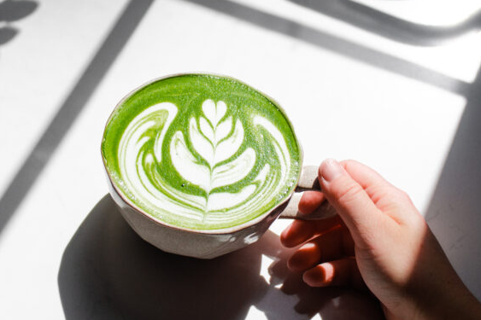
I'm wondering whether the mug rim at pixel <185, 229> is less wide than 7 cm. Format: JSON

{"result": false}

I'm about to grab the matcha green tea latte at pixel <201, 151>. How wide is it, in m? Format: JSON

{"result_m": 0.112}

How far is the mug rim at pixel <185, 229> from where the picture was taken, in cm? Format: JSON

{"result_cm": 45.7}

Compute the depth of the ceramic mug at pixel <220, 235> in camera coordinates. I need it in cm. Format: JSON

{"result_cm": 46.1}

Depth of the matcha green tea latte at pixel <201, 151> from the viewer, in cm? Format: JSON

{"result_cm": 49.6}

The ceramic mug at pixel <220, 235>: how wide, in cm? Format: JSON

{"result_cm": 11.4}

